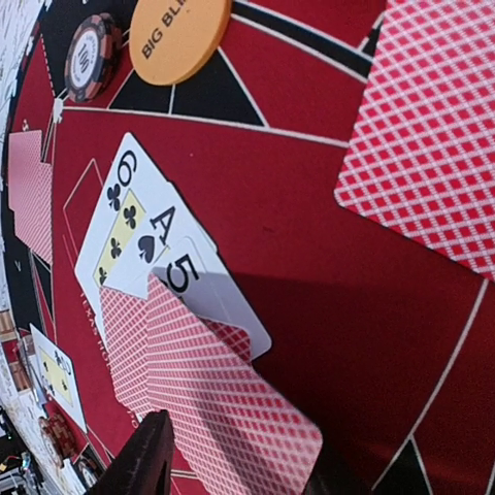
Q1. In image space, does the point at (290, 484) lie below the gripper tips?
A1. yes

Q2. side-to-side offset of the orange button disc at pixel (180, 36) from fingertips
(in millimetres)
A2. left 14 mm

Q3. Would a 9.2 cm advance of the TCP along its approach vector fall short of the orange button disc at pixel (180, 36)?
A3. no

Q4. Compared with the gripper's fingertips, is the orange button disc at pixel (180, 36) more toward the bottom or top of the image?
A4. top

